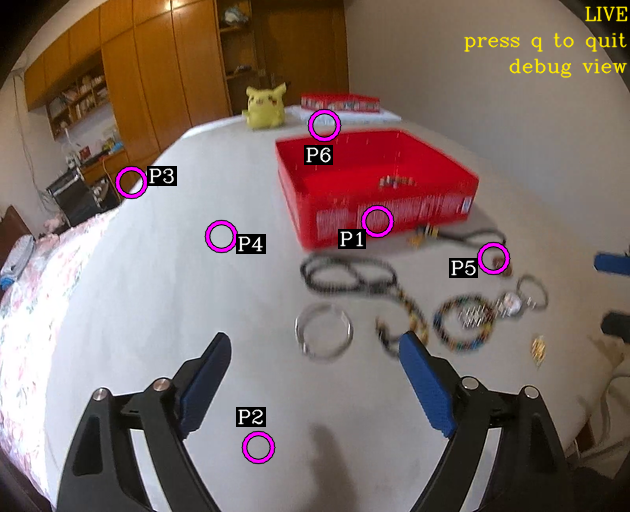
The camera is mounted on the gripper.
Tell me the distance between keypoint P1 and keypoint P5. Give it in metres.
0.154
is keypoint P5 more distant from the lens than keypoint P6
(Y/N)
N.
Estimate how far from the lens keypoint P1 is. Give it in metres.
0.254
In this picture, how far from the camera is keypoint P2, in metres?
0.131
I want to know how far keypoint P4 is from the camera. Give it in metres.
0.294
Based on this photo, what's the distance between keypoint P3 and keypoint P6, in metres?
2.247
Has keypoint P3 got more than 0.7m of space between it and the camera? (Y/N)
Y.
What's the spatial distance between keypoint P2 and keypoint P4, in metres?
0.246
